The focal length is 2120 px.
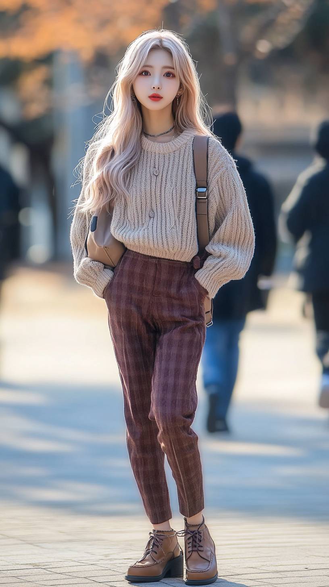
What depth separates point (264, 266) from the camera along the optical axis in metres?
14.3

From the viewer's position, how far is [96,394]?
1781 centimetres

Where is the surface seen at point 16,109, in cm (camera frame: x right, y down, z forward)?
(-506, -629, 7256)

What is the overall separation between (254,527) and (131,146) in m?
2.51

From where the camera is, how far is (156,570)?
7457mm

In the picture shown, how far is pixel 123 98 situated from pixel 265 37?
91.2 ft

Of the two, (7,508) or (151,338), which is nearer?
(151,338)

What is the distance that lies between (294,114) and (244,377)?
30.7 m

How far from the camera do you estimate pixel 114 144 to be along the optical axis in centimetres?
767

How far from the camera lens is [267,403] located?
664 inches

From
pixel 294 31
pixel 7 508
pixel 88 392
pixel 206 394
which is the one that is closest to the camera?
pixel 7 508

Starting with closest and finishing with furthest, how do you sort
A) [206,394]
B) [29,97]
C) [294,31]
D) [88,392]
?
[206,394] → [88,392] → [294,31] → [29,97]

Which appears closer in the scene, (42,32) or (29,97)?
(42,32)

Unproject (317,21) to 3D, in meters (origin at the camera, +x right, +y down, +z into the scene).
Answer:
(2.85, -5.08, 39.59)

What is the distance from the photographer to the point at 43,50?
123ft

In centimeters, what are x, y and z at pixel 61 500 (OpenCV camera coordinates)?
(-52, 105, 1072)

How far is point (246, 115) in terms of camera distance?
5212 cm

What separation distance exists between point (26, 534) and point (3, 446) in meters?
4.52

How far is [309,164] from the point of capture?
51594mm

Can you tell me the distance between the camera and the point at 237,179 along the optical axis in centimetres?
764

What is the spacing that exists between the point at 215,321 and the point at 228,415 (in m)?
1.84

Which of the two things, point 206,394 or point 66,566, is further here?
point 206,394

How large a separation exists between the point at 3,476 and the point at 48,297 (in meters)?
28.5
